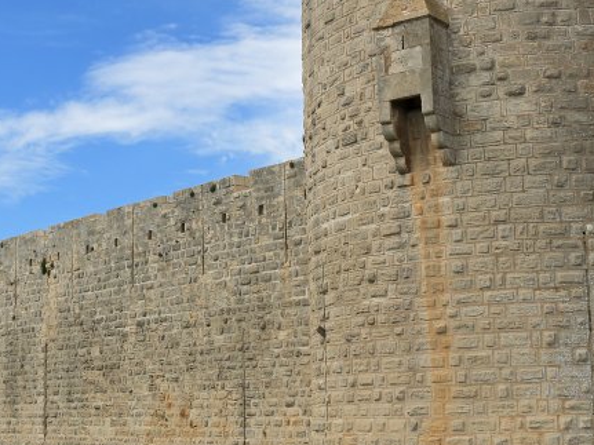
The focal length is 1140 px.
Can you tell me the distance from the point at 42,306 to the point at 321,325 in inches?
461

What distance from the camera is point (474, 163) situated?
49.8 feet

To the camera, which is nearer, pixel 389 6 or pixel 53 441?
pixel 389 6

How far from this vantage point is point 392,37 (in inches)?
609

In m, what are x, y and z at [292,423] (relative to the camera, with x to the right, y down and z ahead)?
(-0.09, 3.44, 19.68)

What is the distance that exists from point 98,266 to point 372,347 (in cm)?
1049

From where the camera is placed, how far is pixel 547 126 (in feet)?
49.5

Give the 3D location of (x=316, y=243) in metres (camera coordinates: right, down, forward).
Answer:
(0.27, 0.30, 16.98)

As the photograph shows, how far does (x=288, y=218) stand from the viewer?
2007cm

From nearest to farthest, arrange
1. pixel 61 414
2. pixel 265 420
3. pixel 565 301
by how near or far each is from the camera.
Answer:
pixel 565 301, pixel 265 420, pixel 61 414

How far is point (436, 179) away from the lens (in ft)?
50.3

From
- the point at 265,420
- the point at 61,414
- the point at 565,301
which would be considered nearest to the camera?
the point at 565,301

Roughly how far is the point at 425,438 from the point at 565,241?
3050 mm

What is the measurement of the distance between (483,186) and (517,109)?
1.09 metres

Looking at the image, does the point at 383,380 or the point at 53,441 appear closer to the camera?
the point at 383,380

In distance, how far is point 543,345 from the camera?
14581 mm

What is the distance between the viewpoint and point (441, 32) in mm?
15412

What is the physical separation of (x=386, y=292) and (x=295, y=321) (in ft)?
14.7

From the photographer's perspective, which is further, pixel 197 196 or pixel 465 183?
pixel 197 196

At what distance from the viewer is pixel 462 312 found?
14.9m

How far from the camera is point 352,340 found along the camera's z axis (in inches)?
626

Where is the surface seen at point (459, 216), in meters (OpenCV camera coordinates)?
(2.08, -0.07, 15.15)

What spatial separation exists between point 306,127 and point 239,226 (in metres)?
3.62
